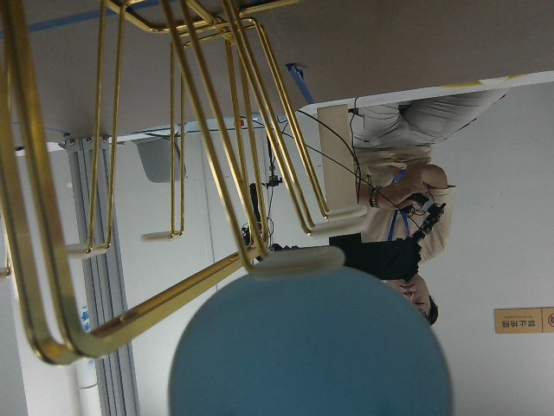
* **pixel (x=227, y=79) depth estimate:** 0.453 metres.
* **pixel (x=184, y=72) → pixel (x=423, y=227) length:** 1.420 metres.
* **pixel (x=104, y=329) depth:** 0.123 metres.
* **depth of pixel (x=185, y=61):** 0.142 metres.
* **pixel (x=184, y=72) depth estimate:** 0.142 metres.
